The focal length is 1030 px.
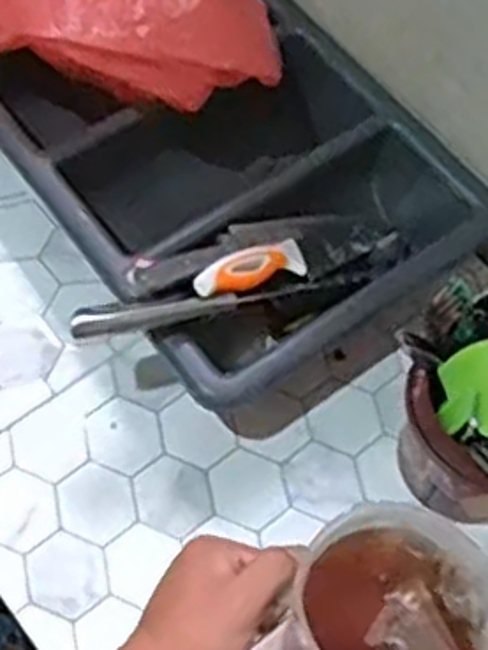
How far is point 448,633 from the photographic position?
1.916ft

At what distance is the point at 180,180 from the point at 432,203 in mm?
215

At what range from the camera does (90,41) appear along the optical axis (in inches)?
29.62

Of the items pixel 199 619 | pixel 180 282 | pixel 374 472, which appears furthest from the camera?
pixel 374 472

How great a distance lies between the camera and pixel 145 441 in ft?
2.65

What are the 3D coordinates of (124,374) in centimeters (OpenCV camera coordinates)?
(-9.7, 4.0, 83.2)

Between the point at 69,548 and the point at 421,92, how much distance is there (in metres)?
0.46

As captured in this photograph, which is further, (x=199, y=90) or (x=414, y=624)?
(x=199, y=90)

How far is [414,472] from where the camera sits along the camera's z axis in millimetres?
775

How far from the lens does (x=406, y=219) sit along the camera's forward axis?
0.89 meters

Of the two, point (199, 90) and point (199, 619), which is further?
point (199, 90)

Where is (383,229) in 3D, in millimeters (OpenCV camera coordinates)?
(116, -80, 879)

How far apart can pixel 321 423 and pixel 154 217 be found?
0.744ft

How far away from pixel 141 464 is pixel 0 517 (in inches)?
4.51

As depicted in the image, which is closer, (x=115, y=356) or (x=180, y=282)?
(x=180, y=282)

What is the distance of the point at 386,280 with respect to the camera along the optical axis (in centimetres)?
79.4

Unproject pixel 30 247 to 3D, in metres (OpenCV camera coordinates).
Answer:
(-0.182, -0.066, 0.868)

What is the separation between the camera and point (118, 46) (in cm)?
75.9

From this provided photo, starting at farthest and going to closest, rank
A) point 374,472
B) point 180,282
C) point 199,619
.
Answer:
point 374,472 → point 180,282 → point 199,619

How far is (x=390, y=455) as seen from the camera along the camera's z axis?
824 millimetres

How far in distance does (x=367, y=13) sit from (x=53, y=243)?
322mm

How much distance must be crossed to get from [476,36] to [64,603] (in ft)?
1.71

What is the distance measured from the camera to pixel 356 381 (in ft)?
2.80
